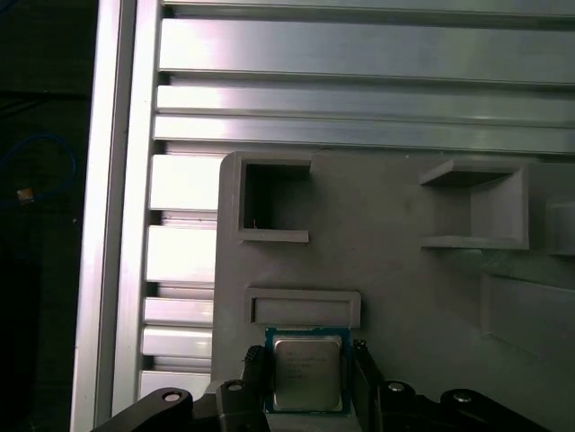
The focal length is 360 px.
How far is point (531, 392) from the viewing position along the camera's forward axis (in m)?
0.184

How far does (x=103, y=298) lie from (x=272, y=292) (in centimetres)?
9.6

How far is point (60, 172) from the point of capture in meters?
1.066

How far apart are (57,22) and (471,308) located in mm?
1388

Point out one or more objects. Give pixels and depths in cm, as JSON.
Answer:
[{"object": "cpu", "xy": [307, 373], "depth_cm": 14.9}, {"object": "tray", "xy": [404, 287], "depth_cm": 18.7}]

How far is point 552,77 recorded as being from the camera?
0.654 feet

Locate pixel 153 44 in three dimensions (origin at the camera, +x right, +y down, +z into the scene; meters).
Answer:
(-0.078, -0.101, 0.204)

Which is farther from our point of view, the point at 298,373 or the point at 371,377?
the point at 298,373

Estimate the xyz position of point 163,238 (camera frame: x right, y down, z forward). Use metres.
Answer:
(-0.070, 0.010, 0.198)

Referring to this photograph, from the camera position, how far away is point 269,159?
156 millimetres

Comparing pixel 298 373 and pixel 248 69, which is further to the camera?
pixel 248 69

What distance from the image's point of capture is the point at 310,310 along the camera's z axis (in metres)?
0.178

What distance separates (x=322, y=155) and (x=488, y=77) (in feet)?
0.346

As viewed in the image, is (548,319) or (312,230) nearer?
(548,319)

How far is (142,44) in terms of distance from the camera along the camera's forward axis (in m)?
0.204

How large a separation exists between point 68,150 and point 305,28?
1.105 meters

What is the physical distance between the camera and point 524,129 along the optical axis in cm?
19.8

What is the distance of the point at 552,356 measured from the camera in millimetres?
139
